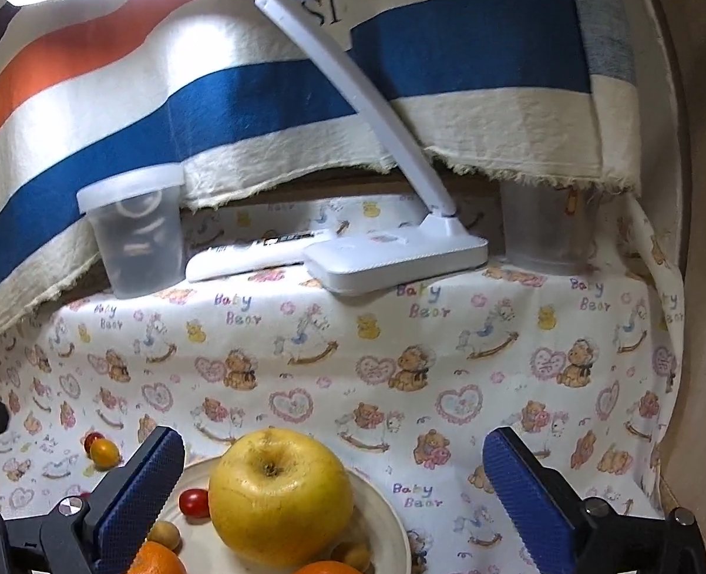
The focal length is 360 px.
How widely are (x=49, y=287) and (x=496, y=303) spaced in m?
0.393

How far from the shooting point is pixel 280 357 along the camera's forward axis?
261 millimetres

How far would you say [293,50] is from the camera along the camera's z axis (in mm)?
272

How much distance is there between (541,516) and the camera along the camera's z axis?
6.4cm

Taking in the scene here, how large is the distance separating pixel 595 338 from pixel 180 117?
1.245ft

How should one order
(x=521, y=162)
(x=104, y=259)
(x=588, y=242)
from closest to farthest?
(x=521, y=162) < (x=588, y=242) < (x=104, y=259)

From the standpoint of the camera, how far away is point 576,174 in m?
0.169

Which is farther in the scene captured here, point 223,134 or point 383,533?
point 223,134

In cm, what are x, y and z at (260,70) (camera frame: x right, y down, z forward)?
(-7.3, -18.3, 25.4)

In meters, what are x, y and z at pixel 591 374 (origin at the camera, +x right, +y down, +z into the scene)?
(0.184, 0.061, 0.227)

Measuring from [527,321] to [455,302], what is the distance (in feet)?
0.192

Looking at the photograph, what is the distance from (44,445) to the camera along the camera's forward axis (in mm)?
270

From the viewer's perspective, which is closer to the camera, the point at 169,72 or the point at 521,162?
the point at 521,162

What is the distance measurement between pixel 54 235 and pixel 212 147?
0.579 ft

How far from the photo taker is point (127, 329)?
0.265m

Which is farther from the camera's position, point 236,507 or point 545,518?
point 236,507

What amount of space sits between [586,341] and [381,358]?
0.159 m

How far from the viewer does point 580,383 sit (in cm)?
22.9

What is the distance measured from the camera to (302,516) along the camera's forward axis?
0.154 meters

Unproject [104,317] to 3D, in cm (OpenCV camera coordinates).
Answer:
(-22.1, 2.2, 26.5)

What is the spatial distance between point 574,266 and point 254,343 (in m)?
0.253

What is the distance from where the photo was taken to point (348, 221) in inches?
13.52

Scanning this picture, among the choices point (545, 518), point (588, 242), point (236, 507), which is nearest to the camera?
point (545, 518)
